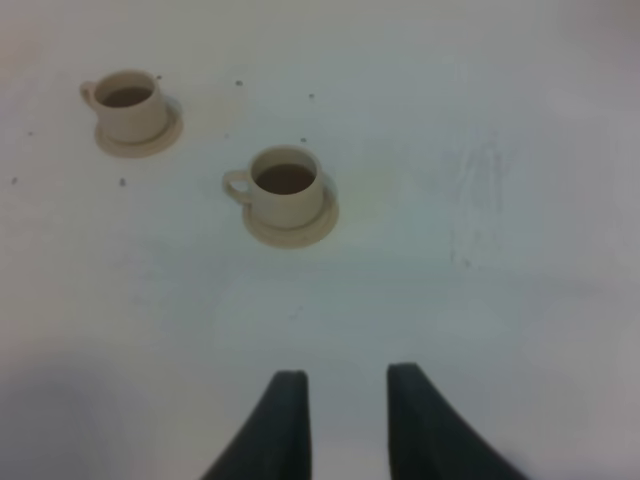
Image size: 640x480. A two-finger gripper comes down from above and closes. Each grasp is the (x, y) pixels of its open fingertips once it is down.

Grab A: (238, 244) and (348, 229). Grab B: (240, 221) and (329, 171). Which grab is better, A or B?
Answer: B

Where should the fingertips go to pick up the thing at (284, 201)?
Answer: [[239, 210], [331, 183]]

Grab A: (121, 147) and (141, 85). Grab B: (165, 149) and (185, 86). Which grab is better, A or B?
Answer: A

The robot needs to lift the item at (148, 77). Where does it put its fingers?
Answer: [[86, 126], [177, 103]]

